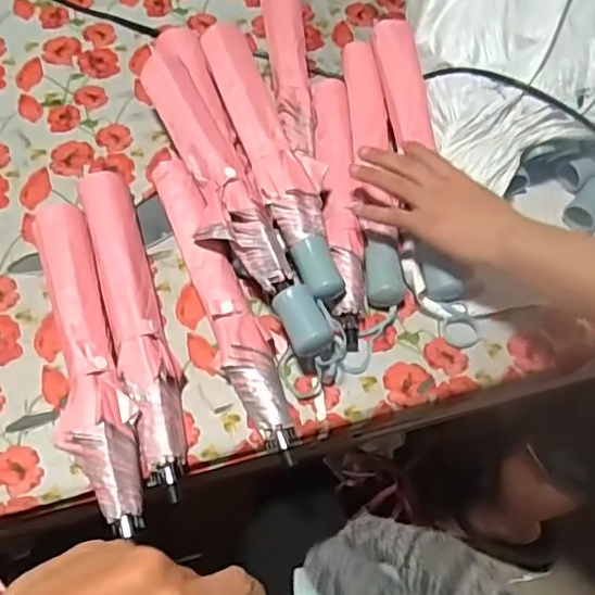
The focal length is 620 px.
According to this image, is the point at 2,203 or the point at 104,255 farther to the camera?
the point at 2,203

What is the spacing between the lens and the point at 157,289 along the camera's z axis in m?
0.62

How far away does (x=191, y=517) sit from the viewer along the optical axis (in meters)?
1.11

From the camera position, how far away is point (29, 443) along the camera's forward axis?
53.8 cm

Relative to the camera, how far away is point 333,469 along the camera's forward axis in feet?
4.13

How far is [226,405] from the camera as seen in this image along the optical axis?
56.9 cm

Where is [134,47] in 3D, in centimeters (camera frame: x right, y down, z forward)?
(-21.3, -32.6, 80.2)

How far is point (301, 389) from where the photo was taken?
1.919 feet

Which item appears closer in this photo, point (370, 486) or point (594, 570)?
point (370, 486)

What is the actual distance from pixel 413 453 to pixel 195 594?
1.07 m

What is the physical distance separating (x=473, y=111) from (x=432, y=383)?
1.014 feet

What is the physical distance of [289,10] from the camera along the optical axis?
2.592 ft

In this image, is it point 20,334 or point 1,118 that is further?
point 1,118

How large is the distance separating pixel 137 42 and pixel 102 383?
491 millimetres

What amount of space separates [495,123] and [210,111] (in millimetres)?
316

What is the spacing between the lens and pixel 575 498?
32.68 inches

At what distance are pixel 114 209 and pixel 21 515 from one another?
0.29 metres

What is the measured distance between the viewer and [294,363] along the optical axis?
1.933ft

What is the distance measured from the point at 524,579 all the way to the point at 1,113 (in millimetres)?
1183

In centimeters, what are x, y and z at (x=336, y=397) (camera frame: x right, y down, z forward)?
(3.6, 9.4, 57.9)

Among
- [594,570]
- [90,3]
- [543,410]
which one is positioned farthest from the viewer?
[594,570]

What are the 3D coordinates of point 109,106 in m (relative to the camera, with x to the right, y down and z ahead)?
(-0.228, -0.231, 0.747)

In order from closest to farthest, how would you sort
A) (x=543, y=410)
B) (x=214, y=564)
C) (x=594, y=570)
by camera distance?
(x=543, y=410) → (x=214, y=564) → (x=594, y=570)
